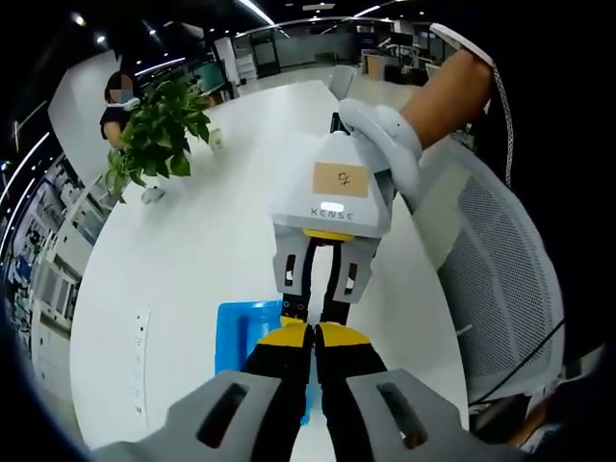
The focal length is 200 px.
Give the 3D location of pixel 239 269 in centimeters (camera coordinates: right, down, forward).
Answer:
(-13.4, 6.7, 35.2)

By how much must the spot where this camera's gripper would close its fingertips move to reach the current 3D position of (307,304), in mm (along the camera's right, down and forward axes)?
(-8, 5, 54)

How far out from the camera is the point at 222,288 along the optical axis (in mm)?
331

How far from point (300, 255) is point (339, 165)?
0.089 m

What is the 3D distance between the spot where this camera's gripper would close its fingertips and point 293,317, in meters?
0.055

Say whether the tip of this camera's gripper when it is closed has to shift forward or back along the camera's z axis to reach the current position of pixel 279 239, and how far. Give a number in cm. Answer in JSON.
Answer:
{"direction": "forward", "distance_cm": 4.6}

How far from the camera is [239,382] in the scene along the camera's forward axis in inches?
1.94

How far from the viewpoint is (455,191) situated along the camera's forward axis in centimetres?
29.9

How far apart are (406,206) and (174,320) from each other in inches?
20.31

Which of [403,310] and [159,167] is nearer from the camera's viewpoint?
[403,310]

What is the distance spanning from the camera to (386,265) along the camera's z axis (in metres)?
0.316

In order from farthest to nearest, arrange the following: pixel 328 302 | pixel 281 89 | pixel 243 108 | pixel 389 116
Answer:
pixel 281 89 > pixel 243 108 > pixel 328 302 > pixel 389 116

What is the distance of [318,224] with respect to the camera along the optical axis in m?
0.094

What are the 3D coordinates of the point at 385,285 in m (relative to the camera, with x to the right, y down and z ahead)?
(0.114, 0.083, 0.296)

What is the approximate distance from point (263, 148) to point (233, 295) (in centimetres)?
48.1

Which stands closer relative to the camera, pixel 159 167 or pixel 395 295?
pixel 395 295

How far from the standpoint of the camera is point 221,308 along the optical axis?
0.254m

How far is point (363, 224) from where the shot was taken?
0.090m

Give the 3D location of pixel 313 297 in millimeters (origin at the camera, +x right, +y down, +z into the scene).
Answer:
(1, 101, 303)

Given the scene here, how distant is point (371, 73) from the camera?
12.555ft

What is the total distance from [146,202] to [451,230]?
918 mm

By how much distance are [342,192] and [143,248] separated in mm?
597

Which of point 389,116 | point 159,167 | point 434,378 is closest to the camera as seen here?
point 389,116

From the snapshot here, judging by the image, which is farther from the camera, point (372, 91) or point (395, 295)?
point (372, 91)

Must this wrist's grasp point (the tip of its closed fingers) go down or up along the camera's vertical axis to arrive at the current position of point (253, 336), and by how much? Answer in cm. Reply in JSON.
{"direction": "down", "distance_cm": 10.0}

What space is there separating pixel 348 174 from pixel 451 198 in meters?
0.330

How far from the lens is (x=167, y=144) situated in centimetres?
34.4
